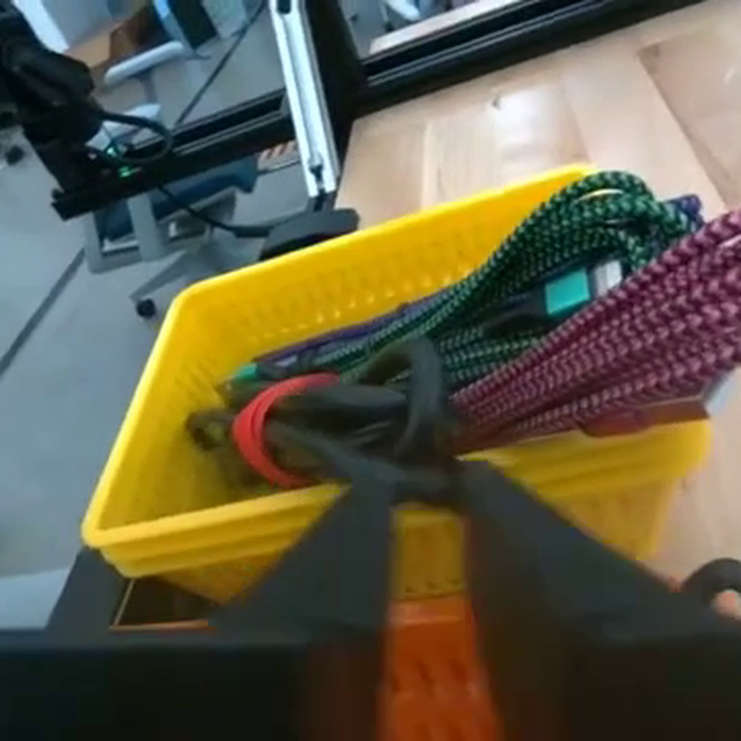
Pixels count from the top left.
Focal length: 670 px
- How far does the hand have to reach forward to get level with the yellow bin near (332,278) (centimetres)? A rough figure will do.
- 13 centimetres forward.
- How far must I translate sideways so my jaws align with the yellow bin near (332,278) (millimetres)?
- Best guess: 23 millimetres left.
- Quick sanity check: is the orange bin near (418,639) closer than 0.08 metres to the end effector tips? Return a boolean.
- True
